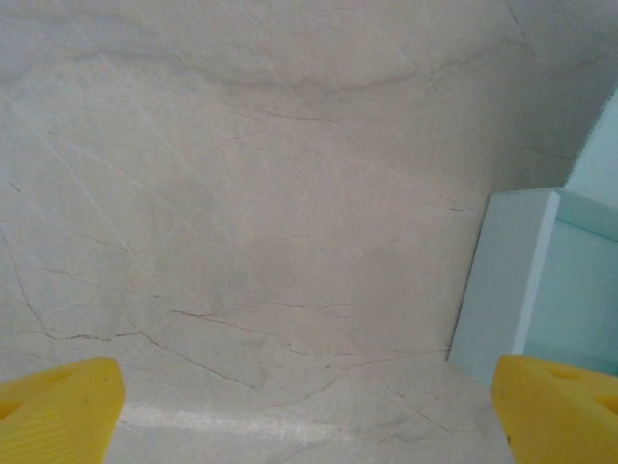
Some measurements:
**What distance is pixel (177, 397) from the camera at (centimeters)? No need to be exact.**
Approx. 17 centimeters.

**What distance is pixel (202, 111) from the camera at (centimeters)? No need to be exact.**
Approx. 17 centimeters.

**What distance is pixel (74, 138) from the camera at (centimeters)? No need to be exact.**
Approx. 15 centimeters.

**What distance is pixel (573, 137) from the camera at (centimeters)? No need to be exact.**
Approx. 23 centimeters.

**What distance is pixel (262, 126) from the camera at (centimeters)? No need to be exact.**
Approx. 18 centimeters.

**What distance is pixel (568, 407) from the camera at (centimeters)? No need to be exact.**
Approx. 7 centimeters.

